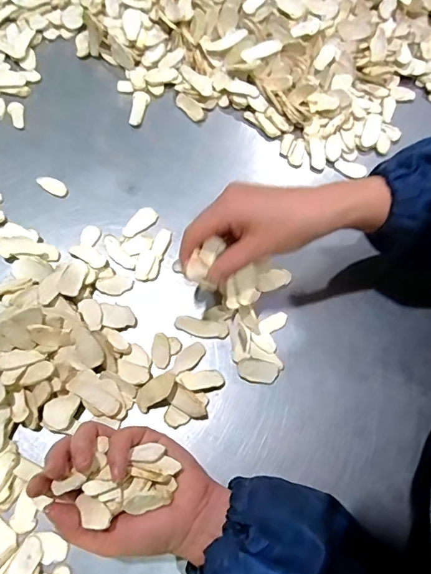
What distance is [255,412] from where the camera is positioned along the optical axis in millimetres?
387

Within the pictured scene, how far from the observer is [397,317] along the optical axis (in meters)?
0.42

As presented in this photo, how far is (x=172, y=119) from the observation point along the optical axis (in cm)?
50.9

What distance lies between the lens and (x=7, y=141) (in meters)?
0.48

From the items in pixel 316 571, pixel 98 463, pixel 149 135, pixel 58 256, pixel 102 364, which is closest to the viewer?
pixel 316 571

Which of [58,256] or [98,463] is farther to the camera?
[58,256]

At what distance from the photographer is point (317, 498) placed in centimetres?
32.3

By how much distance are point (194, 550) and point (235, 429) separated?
101 millimetres

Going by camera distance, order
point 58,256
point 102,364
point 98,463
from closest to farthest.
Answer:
point 98,463 → point 102,364 → point 58,256

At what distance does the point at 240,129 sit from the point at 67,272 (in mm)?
260

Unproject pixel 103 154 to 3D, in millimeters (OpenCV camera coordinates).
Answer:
(-125, -148, 484)

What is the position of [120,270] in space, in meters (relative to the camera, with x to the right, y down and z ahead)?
(-0.094, -0.016, 0.429)

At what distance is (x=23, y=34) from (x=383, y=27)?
1.453ft

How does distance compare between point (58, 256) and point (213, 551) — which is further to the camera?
point (58, 256)

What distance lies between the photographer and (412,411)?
1.298 ft

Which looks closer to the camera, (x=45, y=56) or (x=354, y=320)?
(x=354, y=320)

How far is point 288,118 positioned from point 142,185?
0.611 feet

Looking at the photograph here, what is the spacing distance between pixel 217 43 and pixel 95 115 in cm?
16.8

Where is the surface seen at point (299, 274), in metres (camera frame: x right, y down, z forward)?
(0.085, -0.012, 0.440)

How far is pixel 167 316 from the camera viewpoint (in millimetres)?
415

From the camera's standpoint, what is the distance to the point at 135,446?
0.33m

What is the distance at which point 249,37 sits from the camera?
0.51m

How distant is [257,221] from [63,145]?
27.1 cm
